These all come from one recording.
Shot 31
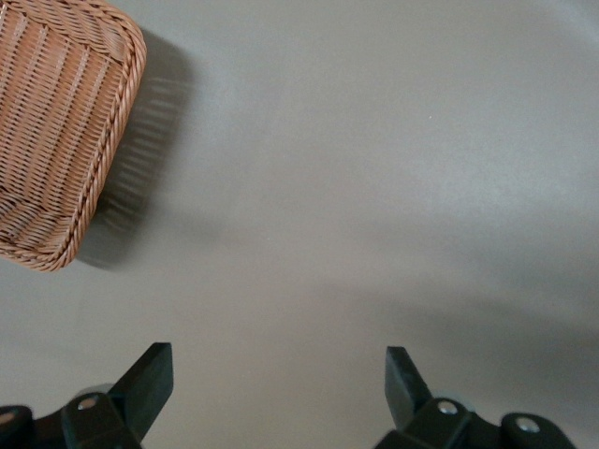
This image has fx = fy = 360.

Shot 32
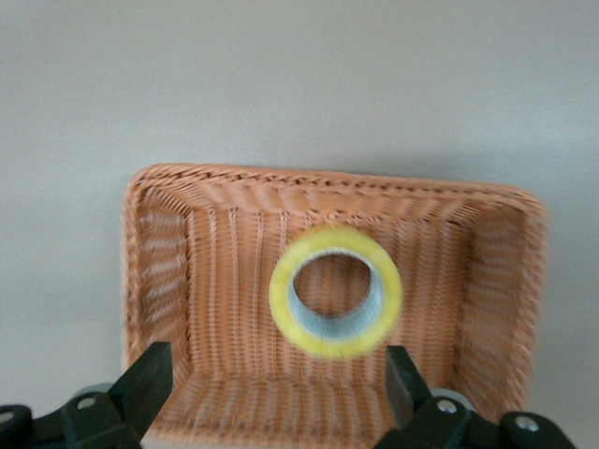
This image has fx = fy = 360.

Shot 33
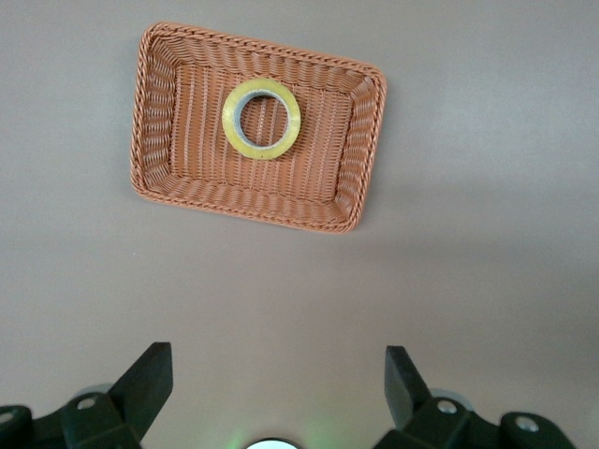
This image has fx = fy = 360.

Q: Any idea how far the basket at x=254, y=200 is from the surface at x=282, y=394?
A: Straight line: 14.7 inches.
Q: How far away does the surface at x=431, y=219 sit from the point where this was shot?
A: Approximately 24.0 inches.
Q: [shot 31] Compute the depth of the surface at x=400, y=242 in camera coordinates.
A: About 15.2 inches.
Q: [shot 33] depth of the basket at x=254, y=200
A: Maybe 22.2 inches.
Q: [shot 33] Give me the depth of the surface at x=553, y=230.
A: It's about 24.3 inches away.
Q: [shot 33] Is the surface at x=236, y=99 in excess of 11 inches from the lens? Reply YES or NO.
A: YES
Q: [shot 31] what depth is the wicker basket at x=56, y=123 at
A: About 14.3 inches.
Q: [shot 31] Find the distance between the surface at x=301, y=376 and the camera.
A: Maybe 16.4 inches.
